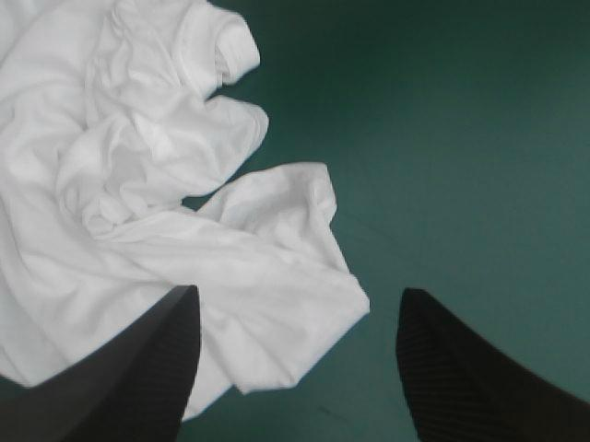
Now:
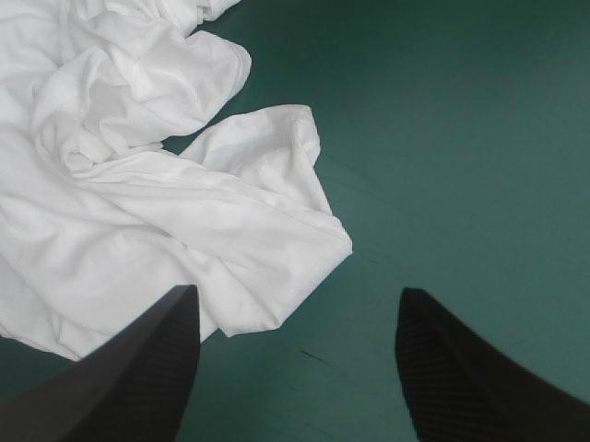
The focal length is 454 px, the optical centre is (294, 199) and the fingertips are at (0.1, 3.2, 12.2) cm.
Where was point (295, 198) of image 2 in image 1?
[311, 256]
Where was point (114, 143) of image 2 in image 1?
[134, 204]
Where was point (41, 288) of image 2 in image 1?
[60, 342]
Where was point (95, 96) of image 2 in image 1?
[116, 161]
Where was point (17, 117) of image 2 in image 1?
[43, 178]
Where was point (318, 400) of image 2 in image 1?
out of view
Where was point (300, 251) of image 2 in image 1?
[316, 309]
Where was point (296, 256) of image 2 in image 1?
[312, 315]
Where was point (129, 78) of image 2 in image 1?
[150, 142]
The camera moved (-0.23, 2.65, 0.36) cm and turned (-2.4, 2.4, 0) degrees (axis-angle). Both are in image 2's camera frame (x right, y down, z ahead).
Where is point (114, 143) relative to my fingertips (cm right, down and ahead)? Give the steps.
Match in image 1: (134, 204)
Lens distortion: small
Without the rotation = (134, 204) rotated by (2.4, -2.4, 0) degrees = (112, 185)
Disparity in y = 185 - 143 = 42 px
Pixels from centre = 185 - 199 = -14 px
Depth = (focal length · move down - pixels from centre · move ahead) / disparity = (454 · 2.65 - (-14) · 0.36) / 42 = (1203.1 - (-5.04)) / 42 = 1208.14 / 42 = 28.8 cm
Right of the camera = (x - centre x) · depth / focal length = (114 - 294) · 28.8 / 454 = -11.4 cm
Down from the camera = (y - centre y) · depth / focal length = (143 - 199) · 28.8 / 454 = -3.6 cm
Offset = (right, down, depth) - fingertips = (-11.4, -3.6, 28.8) - (0.1, 3.2, 12.2) = (-11.5, -6.8, 16.6) cm
Would closing now pinch that exact spot? no
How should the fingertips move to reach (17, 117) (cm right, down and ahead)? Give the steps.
Match in image 1: (43, 178)
Lens distortion: small
Without the rotation = (43, 178) rotated by (2.4, -2.4, 0) degrees = (17, 158)
Disparity in y = 158 - 117 = 41 px
Pixels from centre = 158 - 199 = -41 px
Depth = (focal length · move down - pixels from centre · move ahead) / disparity = (454 · 2.65 - (-41) · 0.36) / 41 = (1203.1 - (-14.76)) / 41 = 1217.86 / 41 = 29.7 cm
Right of the camera ≈ -17.8 cm
Down from the camera ≈ -5.3 cm
Offset = (right, down, depth) - fingertips = (-17.8, -5.3, 29.7) - (0.1, 3.2, 12.2) = (-17.9, -8.5, 17.5) cm
Would closing now pinch that exact spot? no
